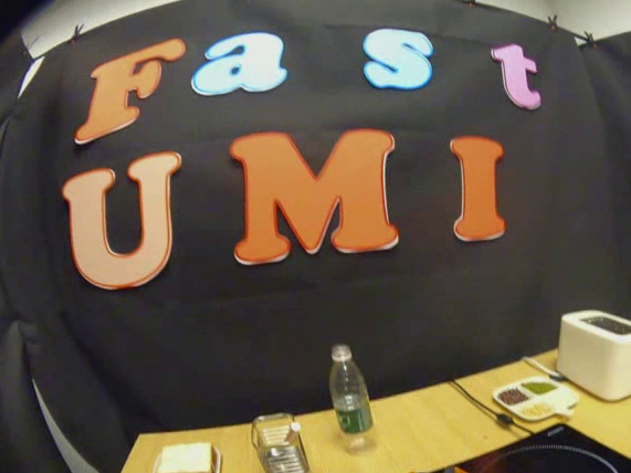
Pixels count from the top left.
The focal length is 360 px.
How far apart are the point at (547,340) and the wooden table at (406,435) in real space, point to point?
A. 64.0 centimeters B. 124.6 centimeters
A
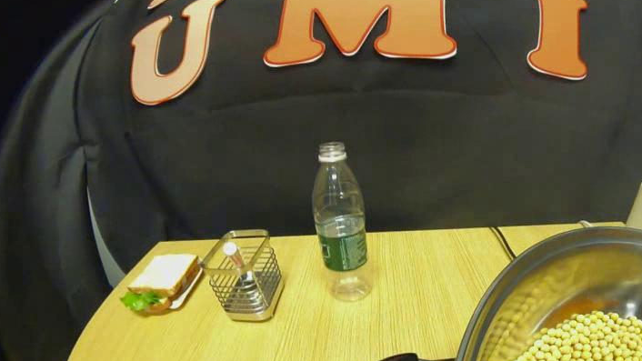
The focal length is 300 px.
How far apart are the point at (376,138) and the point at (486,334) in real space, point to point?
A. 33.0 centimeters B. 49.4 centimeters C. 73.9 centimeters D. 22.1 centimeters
B
